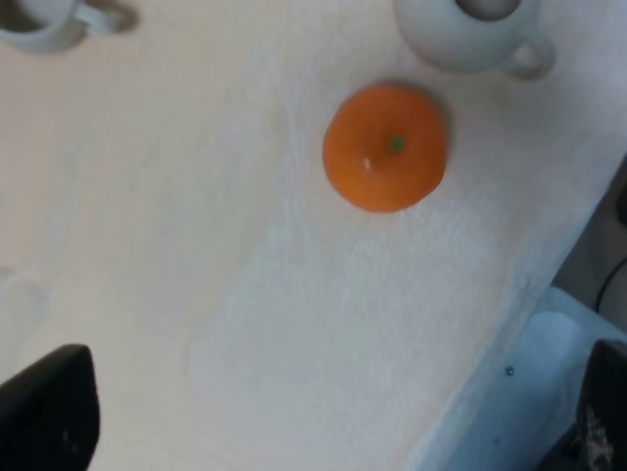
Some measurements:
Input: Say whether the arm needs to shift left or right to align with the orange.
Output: right
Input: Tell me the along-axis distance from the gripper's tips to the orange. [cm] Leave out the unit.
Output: 21.4
